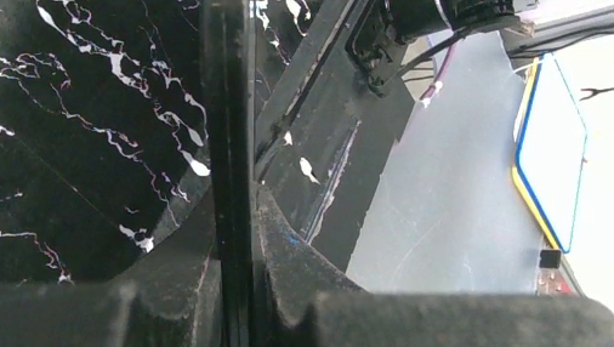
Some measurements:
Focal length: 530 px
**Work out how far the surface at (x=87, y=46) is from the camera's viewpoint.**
approx. 29.1 cm

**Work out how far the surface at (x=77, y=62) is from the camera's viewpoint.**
approx. 28.5 cm

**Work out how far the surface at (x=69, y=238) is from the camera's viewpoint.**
approx. 27.4 cm

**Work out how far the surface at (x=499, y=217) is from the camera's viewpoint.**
approx. 73.3 cm

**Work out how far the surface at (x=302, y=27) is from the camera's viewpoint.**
approx. 45.0 cm

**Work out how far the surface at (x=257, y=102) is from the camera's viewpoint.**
approx. 40.0 cm

